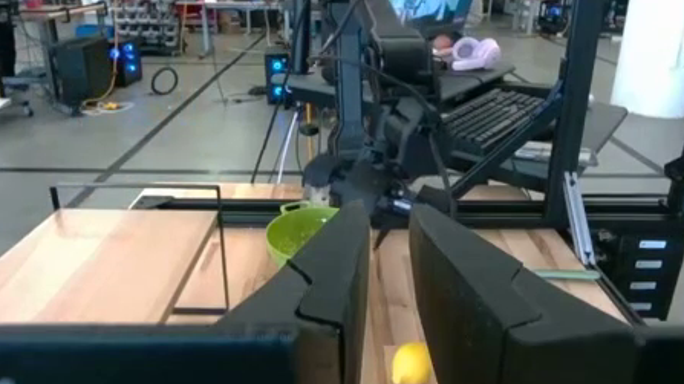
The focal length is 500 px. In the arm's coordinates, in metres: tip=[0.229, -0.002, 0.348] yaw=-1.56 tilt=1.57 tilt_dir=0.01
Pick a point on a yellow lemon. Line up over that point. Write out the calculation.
Yellow lemon: pixel (409, 363)
Going straight down, the gripper lands: below the picture
Error right in the picture: about 0.051 m
Error up in the picture: about 0.255 m
Picture right, in the arm's axes = (cos(yaw), sin(yaw)) = (cos(-1.56), sin(-1.56)) = (0.011, -1.000)
Picture up, in the arm's axes = (-sin(yaw), cos(yaw)) = (1.000, 0.011)
Move = error right * picture right + error up * picture up = 0.051 * (0.011, -1.000) + 0.255 * (1.000, 0.011) = (0.256, -0.048) m
Target = tip + move = (0.229, -0.002) + (0.256, -0.048) = (0.485, -0.050) m
Length of the move = sqrt(0.256^2 + (-0.048)^2) = 0.260 m
Lined up to begin with (within 0.02 m)? 0.260 >= 0.02, so no
